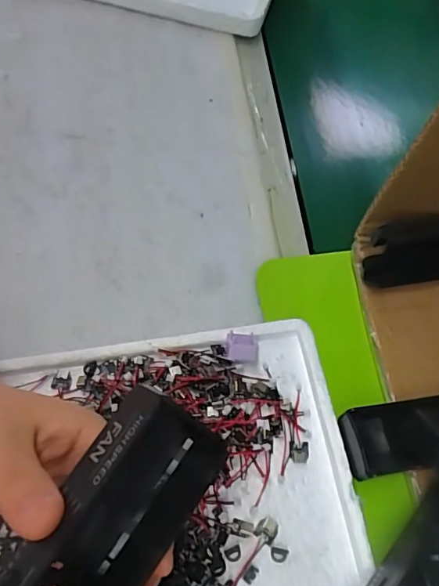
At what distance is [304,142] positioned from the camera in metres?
1.842

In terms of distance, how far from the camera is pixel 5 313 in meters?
0.361

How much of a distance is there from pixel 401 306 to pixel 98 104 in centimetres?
32.5

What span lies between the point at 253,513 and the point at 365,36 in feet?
4.728

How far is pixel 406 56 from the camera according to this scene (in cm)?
139.2

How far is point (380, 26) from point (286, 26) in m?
0.315

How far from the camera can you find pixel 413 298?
391 mm

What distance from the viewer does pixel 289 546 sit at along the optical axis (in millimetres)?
291

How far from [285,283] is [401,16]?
1.205 m

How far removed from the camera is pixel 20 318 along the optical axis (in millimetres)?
361

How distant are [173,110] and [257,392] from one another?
283 millimetres

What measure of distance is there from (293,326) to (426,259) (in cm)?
13.0

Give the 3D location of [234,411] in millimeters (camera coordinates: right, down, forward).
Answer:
(9, 79, 312)

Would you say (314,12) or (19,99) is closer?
(19,99)

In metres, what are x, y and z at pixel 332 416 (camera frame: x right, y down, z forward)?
(0.075, 0.084, 0.323)

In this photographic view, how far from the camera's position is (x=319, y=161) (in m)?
1.861

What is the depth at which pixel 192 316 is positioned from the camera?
0.373 meters

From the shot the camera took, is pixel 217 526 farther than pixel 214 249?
No

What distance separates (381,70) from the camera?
1.483 m

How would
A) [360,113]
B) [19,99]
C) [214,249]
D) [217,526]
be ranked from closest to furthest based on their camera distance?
[217,526]
[214,249]
[19,99]
[360,113]

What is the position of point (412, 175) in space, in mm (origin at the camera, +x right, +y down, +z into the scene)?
(130, -78, 343)

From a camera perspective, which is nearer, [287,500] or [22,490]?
[22,490]

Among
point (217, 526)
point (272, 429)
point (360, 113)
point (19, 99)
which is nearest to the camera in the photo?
point (217, 526)
